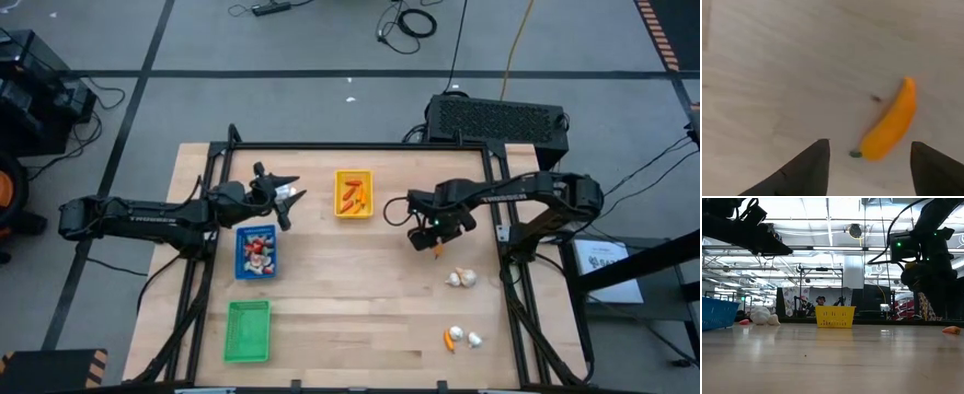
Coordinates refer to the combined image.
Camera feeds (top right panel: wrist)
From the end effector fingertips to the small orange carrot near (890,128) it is 25 millimetres.
